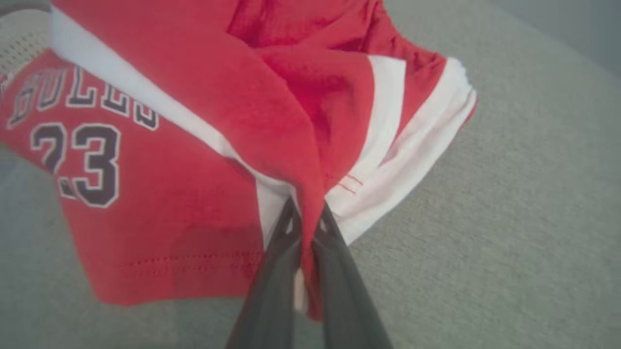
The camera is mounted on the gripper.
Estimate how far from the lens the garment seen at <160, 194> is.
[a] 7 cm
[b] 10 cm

b

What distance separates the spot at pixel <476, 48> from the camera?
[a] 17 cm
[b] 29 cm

a

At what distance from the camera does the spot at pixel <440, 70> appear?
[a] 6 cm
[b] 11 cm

b

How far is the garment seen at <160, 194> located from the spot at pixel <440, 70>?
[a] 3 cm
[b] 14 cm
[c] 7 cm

b

